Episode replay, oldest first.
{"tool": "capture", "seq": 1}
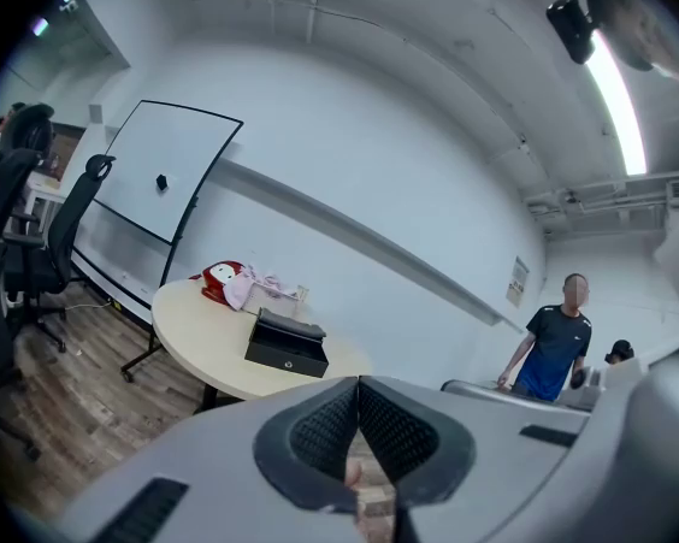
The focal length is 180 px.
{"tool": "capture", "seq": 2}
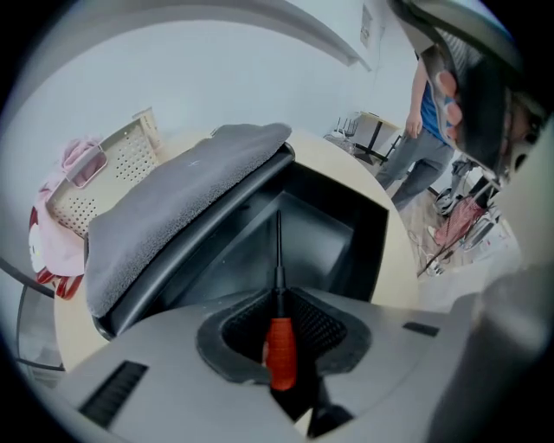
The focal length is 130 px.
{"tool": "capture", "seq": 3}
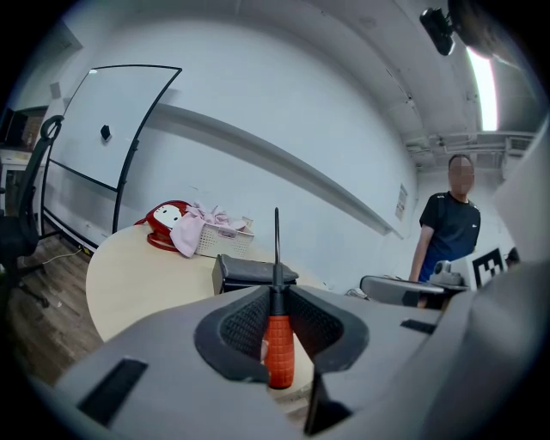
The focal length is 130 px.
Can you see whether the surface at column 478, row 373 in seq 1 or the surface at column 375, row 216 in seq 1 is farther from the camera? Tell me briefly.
The surface at column 478, row 373 in seq 1.
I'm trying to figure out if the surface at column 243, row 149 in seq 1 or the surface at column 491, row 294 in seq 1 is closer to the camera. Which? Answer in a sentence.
The surface at column 243, row 149 in seq 1 is in front.
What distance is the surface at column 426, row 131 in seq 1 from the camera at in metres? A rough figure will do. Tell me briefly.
1.3 m or so.
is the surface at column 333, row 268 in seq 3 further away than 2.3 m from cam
Nope
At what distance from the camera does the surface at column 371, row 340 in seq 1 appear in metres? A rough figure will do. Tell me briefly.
1.4 m, roughly.
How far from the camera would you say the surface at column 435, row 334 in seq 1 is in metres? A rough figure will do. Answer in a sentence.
The surface at column 435, row 334 in seq 1 sits about 1.5 m away.
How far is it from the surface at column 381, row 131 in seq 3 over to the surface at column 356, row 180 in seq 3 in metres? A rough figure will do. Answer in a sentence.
I get 1.0 m.
